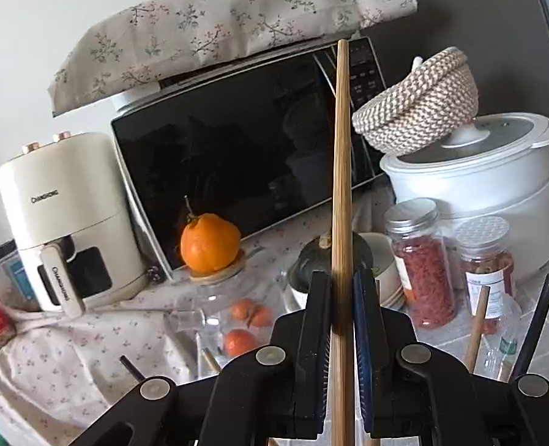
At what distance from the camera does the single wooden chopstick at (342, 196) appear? 13.9 centimetres.
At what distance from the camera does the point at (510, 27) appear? 46.6 centimetres.
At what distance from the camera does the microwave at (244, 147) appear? 55.5 centimetres.
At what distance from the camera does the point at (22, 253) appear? 55.1 centimetres.
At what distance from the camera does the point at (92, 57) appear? 43.2 centimetres.
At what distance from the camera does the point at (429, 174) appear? 37.5 centimetres.
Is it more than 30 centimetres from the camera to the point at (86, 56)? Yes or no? Yes.
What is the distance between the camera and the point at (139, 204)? 52.2 centimetres.
